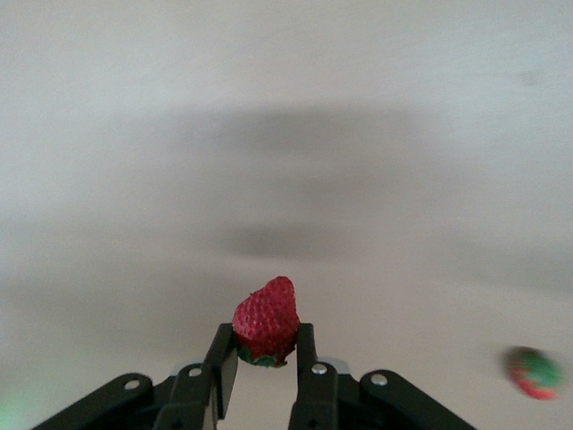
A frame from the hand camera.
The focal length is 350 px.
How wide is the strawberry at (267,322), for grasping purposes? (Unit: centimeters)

Somewhere near 2.8 cm.

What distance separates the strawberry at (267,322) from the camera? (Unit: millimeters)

Looks like 144 mm.

